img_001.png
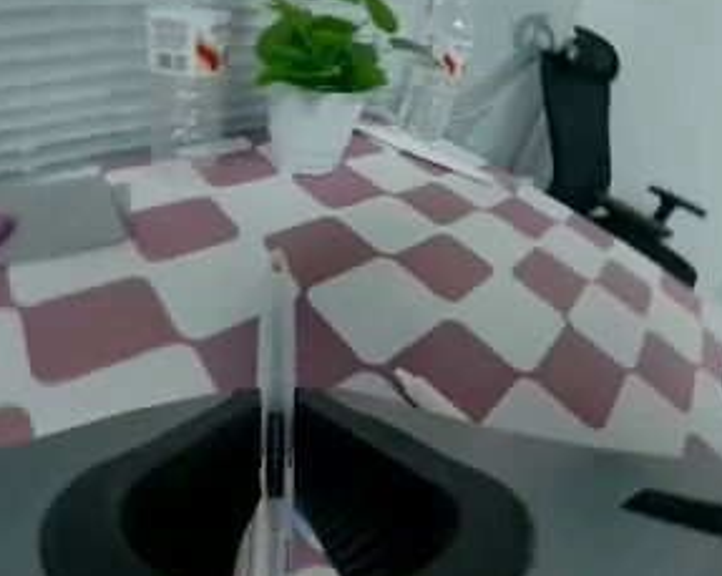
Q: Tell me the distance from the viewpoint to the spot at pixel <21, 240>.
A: approximately 20.8 cm
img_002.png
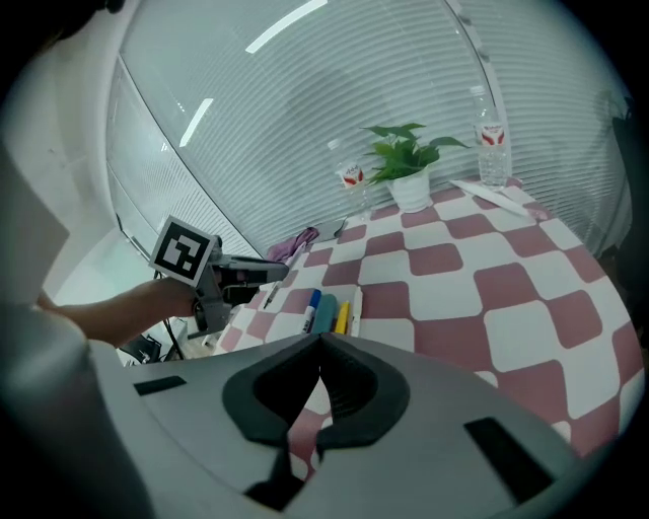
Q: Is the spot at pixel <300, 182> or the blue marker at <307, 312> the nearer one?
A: the blue marker at <307, 312>
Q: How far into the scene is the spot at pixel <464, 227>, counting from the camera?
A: approximately 22.5 cm
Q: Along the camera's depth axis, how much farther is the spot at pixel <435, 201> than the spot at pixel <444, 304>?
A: approximately 15.9 cm
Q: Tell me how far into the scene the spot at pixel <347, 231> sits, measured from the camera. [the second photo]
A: approximately 43.9 cm
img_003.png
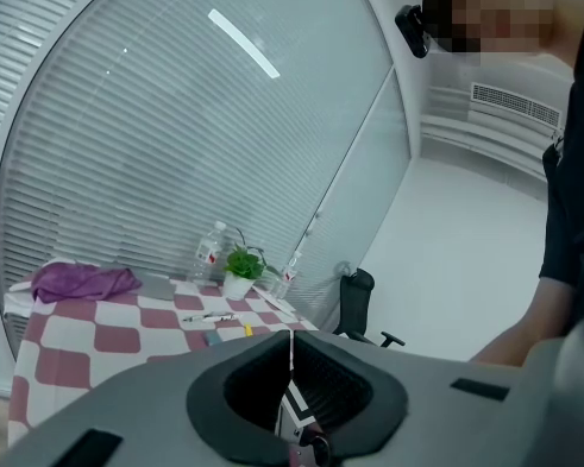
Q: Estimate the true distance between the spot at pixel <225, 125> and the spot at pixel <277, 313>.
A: approximately 66.9 cm
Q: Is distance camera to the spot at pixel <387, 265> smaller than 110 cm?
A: nope
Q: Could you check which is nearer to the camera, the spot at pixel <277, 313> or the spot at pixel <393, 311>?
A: the spot at pixel <277, 313>
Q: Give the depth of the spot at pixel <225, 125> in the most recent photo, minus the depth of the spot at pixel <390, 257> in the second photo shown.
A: 20.3 cm
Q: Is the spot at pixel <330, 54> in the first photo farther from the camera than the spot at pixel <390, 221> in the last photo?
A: nope
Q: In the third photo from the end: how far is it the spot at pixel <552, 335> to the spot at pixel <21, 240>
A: approximately 42.1 cm
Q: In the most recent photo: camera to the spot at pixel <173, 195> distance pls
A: approximately 46.1 cm
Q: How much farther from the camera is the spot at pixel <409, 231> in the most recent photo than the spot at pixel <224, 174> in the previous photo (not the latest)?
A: 111.7 cm
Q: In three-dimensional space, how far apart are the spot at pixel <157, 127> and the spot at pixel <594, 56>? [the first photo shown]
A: approximately 154.4 cm
